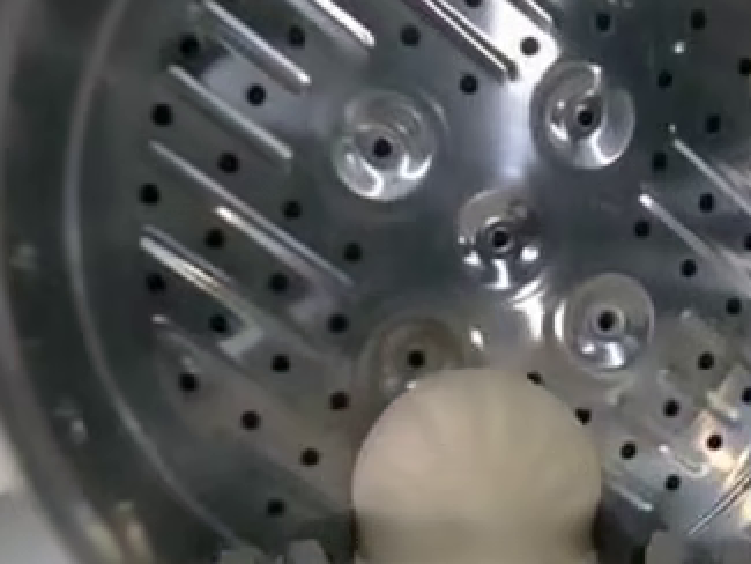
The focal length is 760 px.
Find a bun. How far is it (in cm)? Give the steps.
Pixel: (474, 484)
Edges: (352, 481), (601, 481)
Span in the image = 601 - 352 = 249 px
Real span ≈ 7.7 cm
Depth = focal length × real span / span in the image = 760 × 7.7 / 249 = 23.5 cm
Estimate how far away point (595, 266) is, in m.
0.275
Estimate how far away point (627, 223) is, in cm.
27.4
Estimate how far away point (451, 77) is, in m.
0.254
